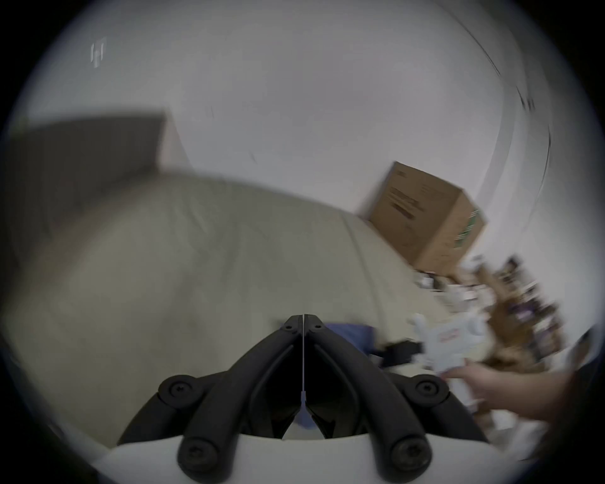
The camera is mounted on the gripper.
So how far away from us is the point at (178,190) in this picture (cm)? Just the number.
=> 61.3
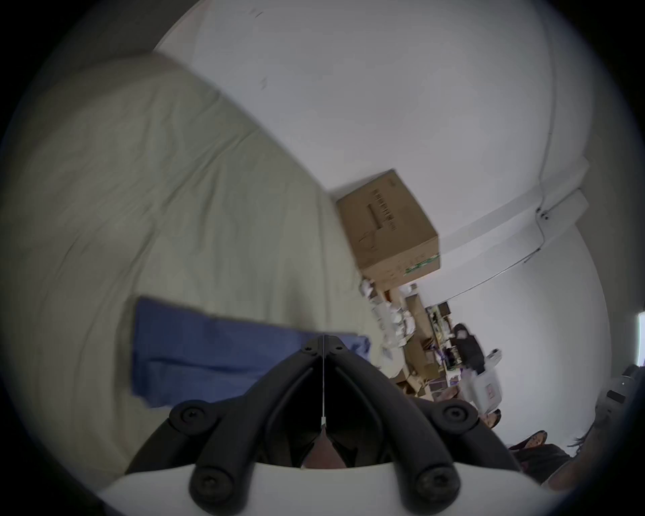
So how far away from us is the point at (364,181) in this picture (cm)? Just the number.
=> 127.5
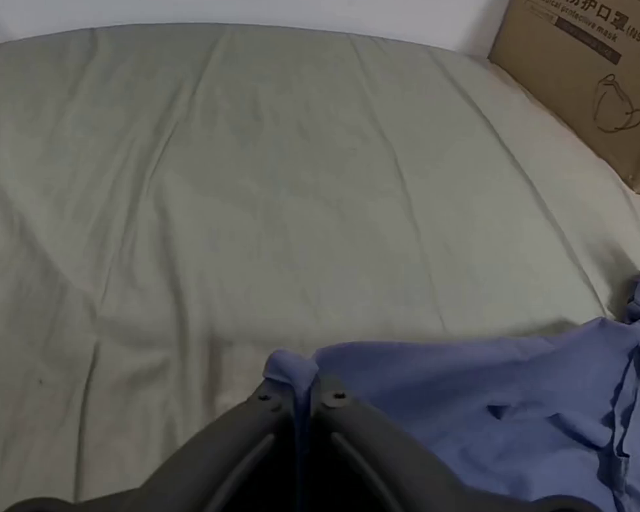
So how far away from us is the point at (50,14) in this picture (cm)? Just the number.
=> 53.8
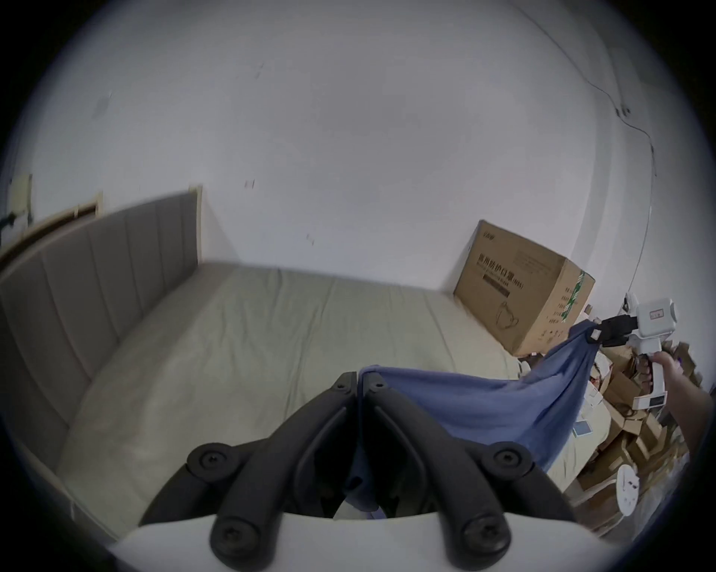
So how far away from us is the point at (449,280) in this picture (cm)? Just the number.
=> 125.6
